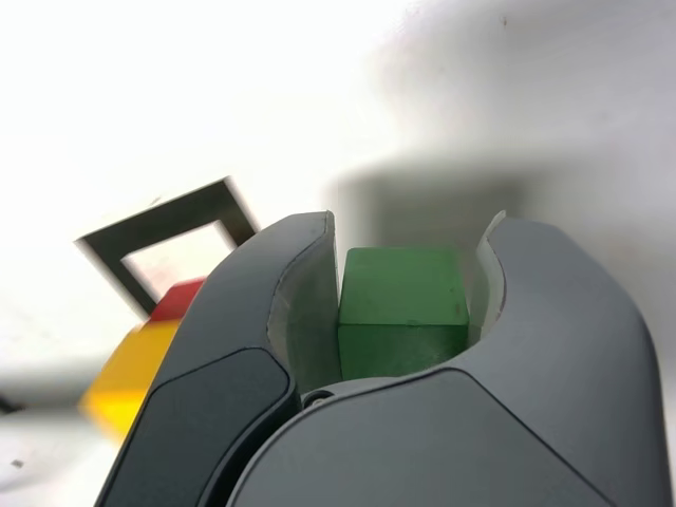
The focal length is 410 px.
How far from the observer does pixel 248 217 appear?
0.198 metres

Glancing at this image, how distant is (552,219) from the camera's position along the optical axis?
18.0 cm

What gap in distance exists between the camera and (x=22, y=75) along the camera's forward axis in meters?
0.171

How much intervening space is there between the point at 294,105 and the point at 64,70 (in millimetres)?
96

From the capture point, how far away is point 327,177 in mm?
182

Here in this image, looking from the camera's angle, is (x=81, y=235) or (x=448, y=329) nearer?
(x=448, y=329)

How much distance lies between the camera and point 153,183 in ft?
0.635

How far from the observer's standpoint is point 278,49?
6.08 inches

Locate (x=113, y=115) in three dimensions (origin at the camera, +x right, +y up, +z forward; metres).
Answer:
(-0.096, 0.060, 0.177)

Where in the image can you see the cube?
(402, 306)

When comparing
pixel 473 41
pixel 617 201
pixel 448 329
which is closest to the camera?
pixel 448 329

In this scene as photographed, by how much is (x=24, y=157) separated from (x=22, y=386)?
0.199m

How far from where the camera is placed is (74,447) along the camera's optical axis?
1.135 ft

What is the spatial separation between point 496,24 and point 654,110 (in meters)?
0.068

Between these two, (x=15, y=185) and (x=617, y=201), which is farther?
(x=15, y=185)

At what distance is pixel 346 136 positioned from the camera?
0.559ft

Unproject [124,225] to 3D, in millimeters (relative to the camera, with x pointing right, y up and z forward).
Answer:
(-107, 15, 209)

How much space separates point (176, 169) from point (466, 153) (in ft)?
0.418
